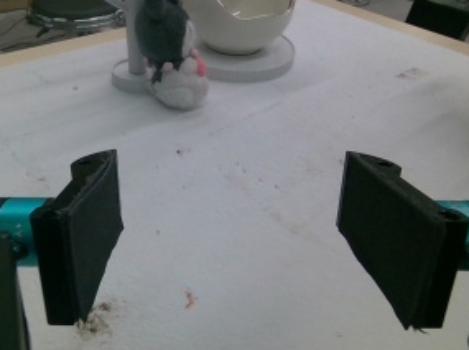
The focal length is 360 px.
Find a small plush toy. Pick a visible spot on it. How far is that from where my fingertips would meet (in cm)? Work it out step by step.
Where the fingertips would meet: pixel (226, 181), depth ≈ 11.4 cm
Small plush toy: pixel (176, 81), depth ≈ 34.2 cm
Forward = object depth − fingertip depth = 34.2 − 11.4 = 22.8 cm
Right of the fingertips ≈ -2.8 cm
Down from the fingertips ≈ -8.1 cm
Total distance = √(forward² + right² + down²) = √(22.8² + (-2.8)² + (-8.1)²) = 24.4 cm
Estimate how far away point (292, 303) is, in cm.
21.4
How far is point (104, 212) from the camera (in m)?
0.089
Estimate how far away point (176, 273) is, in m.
0.225
